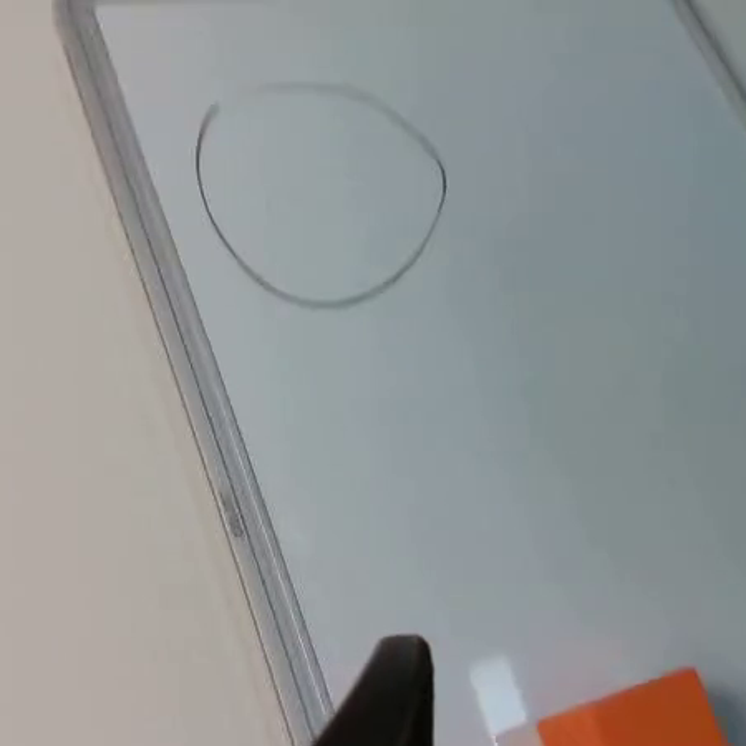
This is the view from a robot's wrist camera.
The distance separating the drawn circle at (322, 189) and the hand-drawn black circle at (345, 92) is roughly 7 centimeters.
The breadth of the drawn circle at (322, 189) is about 13 centimeters.
The drawn circle at (322, 189) appears at a camera distance of 52 centimeters.
The hand-drawn black circle at (345, 92) appears at a camera distance of 56 centimeters.
